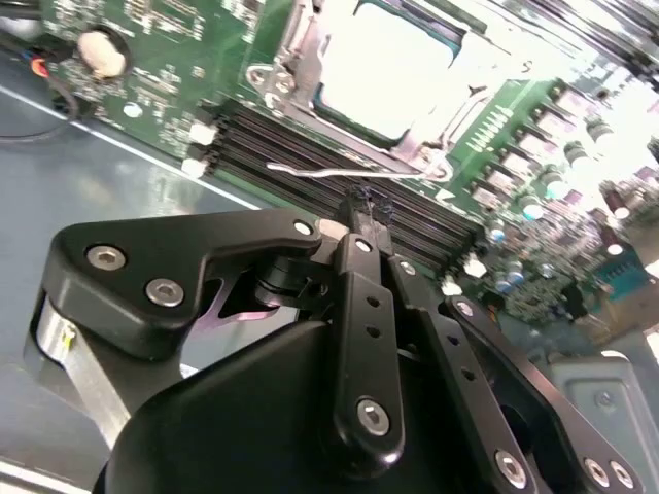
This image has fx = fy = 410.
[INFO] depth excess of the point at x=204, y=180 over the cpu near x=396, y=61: 60 mm.
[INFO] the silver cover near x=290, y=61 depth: 165 mm.
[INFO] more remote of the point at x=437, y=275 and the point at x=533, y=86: The point at x=437, y=275.
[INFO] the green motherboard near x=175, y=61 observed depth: 180 mm.
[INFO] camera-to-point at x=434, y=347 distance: 88 mm.
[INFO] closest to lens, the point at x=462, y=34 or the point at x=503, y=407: The point at x=503, y=407.
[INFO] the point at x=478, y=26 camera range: 147 mm.
